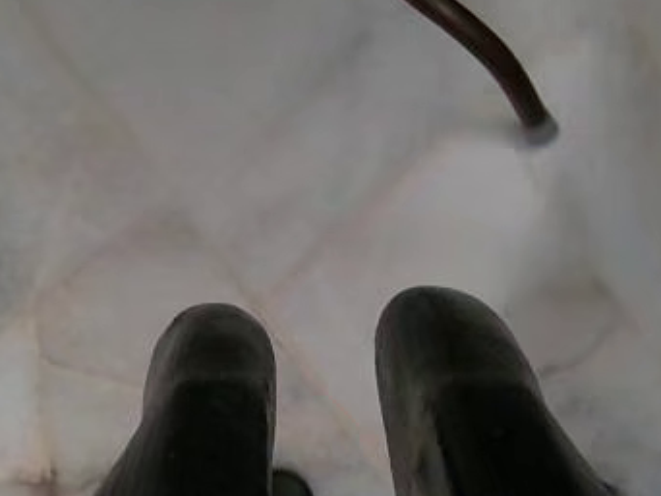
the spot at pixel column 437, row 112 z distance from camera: 69 cm
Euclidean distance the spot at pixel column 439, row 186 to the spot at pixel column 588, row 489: 61 cm
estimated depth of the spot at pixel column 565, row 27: 74 cm
